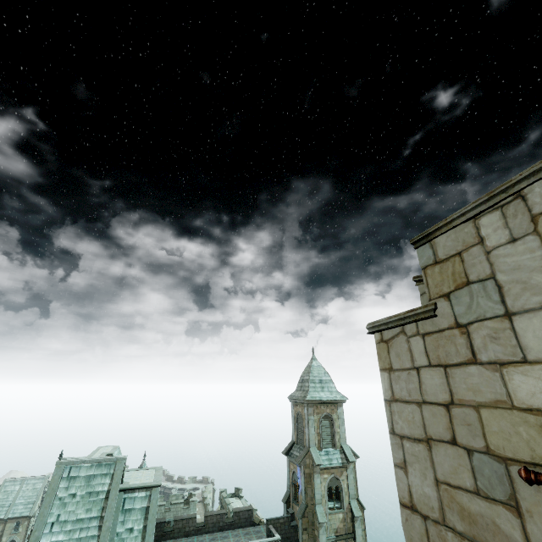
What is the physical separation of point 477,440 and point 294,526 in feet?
122

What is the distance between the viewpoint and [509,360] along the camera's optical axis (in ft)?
7.30

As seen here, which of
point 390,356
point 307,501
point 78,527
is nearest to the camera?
point 390,356

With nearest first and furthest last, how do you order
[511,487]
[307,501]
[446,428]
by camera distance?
[511,487] < [446,428] < [307,501]

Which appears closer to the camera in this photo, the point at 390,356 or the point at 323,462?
the point at 390,356

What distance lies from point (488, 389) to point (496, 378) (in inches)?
4.8

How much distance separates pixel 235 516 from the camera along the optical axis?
30.6 metres

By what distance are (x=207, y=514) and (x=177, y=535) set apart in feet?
10.7

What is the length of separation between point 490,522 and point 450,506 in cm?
36

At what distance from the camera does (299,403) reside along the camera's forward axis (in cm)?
3422

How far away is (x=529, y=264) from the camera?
85.8 inches

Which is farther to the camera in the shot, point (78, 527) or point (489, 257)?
point (78, 527)

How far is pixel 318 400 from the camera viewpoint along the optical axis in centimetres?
3259

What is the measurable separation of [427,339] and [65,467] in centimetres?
3330

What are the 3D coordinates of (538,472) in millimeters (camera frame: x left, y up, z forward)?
(-1943, -1463, 1971)

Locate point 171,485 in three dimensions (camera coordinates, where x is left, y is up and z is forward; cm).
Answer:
(2534, -5466, 6900)

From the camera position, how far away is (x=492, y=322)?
2383 mm

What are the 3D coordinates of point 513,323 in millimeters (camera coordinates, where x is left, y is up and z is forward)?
(-1997, -429, 2230)

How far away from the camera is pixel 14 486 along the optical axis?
62.2 m

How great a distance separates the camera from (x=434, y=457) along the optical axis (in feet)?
8.98

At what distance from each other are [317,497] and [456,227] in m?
35.1

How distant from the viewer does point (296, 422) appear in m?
34.3

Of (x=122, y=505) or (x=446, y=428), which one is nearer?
(x=446, y=428)
